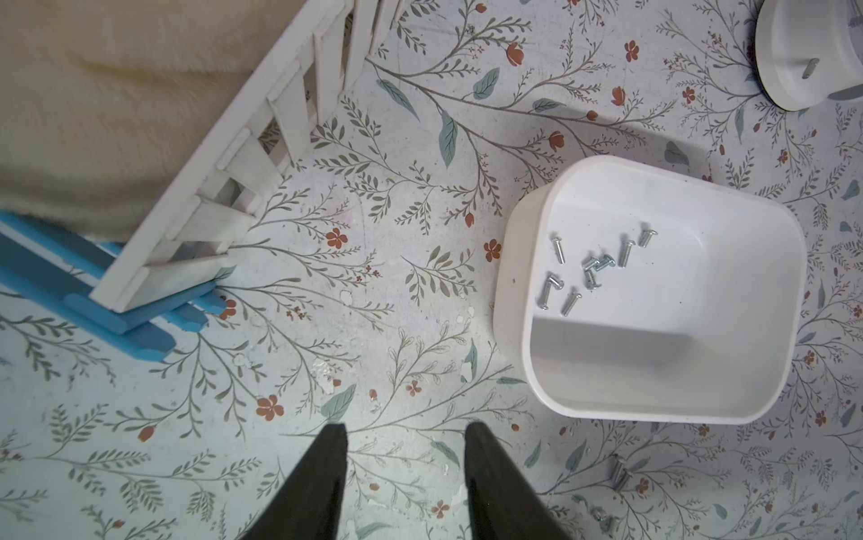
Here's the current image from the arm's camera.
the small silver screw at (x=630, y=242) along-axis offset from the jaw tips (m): 0.190
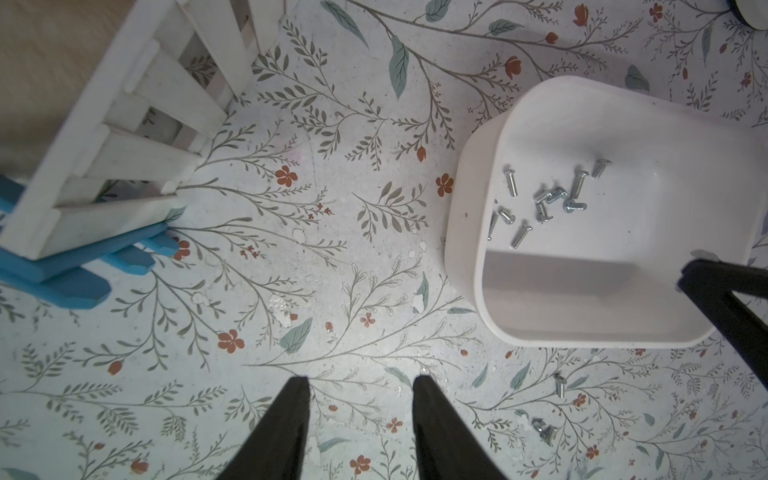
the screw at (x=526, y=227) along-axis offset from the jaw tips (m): 0.153
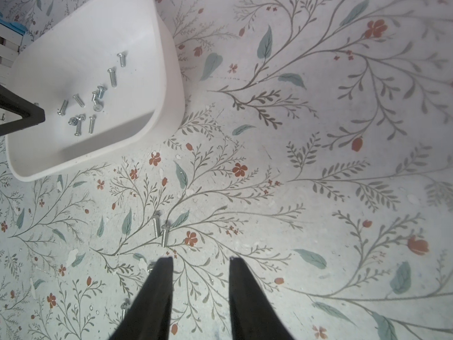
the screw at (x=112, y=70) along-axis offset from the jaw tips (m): 0.241
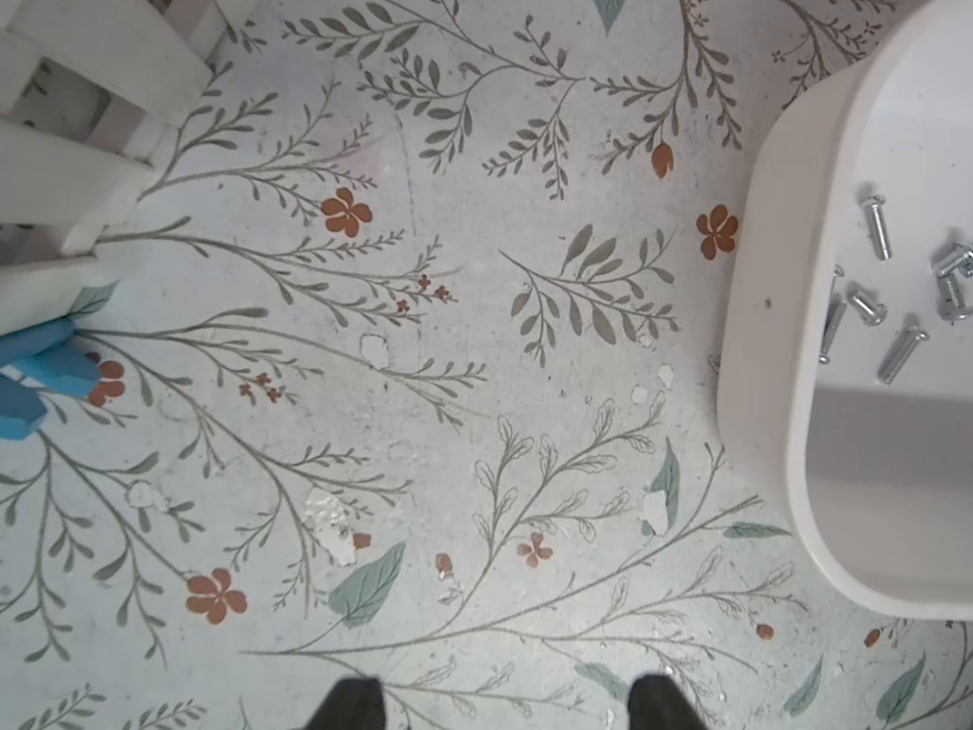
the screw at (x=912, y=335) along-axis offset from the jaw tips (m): 0.151
